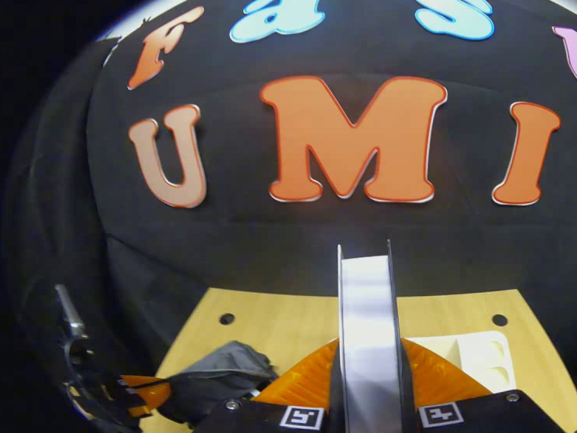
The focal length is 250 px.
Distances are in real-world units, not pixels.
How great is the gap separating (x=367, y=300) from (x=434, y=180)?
1.445 feet

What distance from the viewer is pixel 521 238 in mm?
447

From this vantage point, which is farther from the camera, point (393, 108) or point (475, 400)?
point (393, 108)

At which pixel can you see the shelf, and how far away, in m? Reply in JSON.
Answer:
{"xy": [485, 353], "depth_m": 0.268}

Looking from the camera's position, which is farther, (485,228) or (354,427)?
(485,228)

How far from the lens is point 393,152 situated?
449mm

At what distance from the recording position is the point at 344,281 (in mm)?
143

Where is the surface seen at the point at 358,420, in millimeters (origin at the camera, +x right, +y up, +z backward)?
(24, -112, -79)

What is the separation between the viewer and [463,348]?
11.63 inches

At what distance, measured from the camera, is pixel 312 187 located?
53.7cm

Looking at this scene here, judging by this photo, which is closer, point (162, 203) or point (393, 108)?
point (393, 108)

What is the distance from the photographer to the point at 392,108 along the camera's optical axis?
40.4 cm

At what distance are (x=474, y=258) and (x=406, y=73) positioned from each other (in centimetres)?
56.0

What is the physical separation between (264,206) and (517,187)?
61.4cm

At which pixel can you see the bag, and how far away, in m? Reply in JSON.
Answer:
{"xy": [218, 376], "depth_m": 0.416}

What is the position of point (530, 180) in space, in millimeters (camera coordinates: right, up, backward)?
(545, 119, -369)

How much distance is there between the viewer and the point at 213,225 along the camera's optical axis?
651mm

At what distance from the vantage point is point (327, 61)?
0.390m

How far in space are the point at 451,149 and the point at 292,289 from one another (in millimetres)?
624
